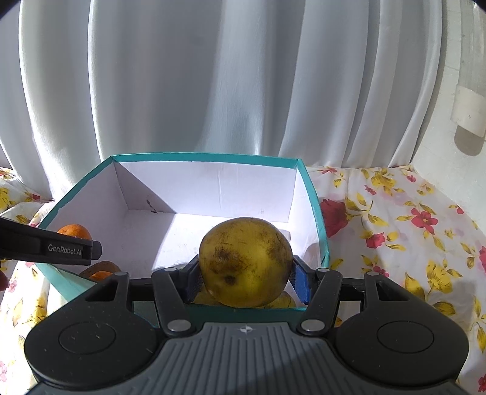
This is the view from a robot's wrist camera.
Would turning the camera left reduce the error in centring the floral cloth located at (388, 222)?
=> no
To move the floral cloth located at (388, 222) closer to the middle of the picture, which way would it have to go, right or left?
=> left
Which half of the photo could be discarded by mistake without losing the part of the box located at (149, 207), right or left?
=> right
